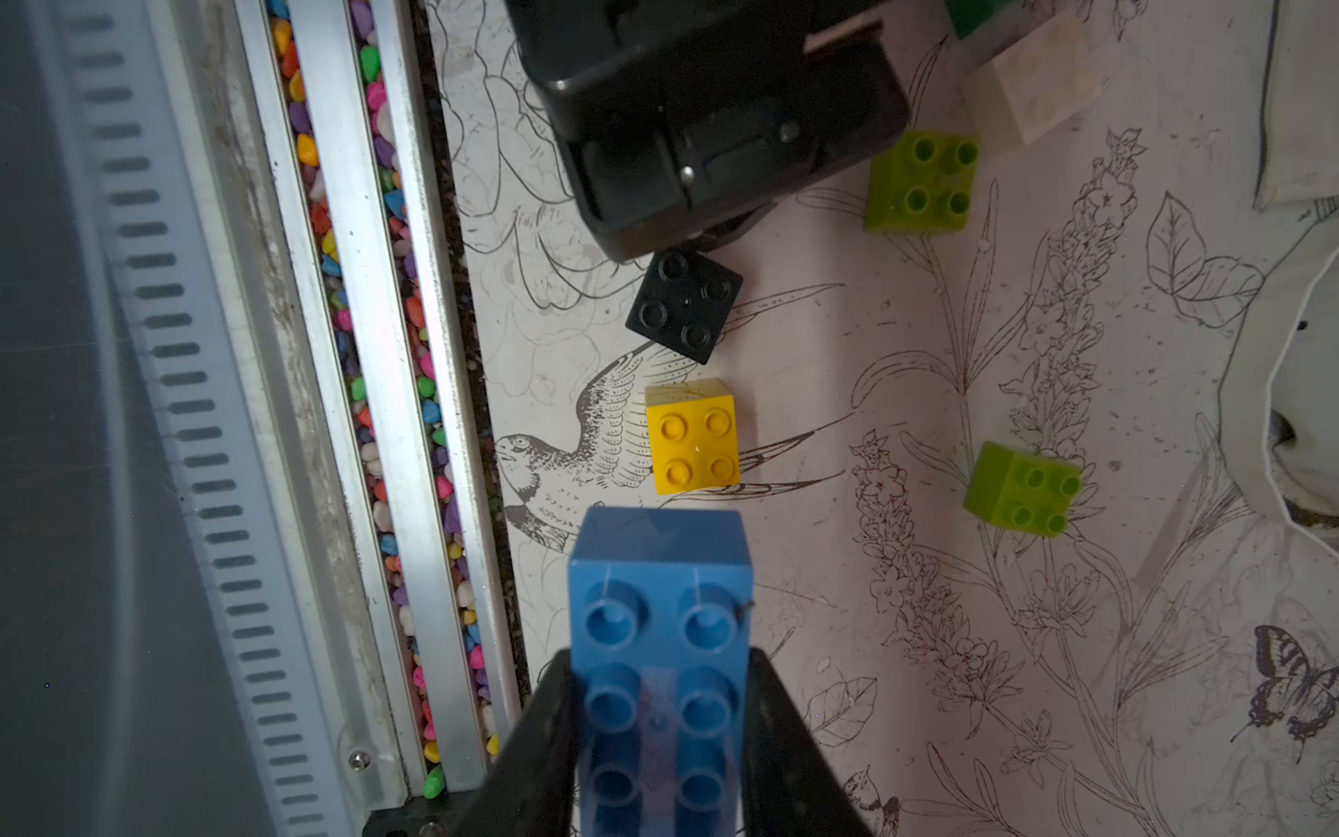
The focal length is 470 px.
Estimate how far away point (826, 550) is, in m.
0.225
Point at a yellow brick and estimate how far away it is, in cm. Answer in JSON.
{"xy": [692, 434], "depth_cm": 17.1}
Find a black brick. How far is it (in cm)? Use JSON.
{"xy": [684, 305], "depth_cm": 16.4}
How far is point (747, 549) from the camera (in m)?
0.082
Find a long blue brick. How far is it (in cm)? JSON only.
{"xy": [656, 551], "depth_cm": 8.1}
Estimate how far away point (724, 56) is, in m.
0.078
